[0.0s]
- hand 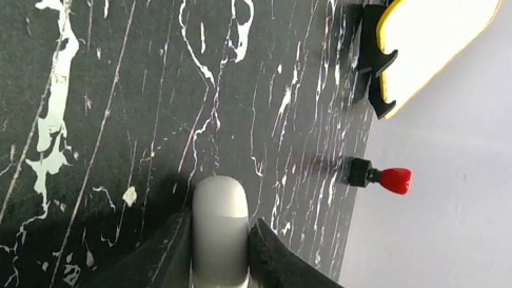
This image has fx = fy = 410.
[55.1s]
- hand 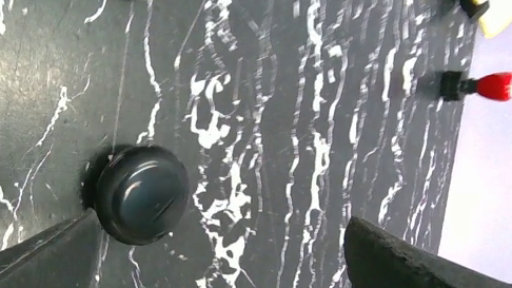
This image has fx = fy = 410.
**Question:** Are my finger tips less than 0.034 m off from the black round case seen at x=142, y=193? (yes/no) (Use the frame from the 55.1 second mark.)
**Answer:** No.

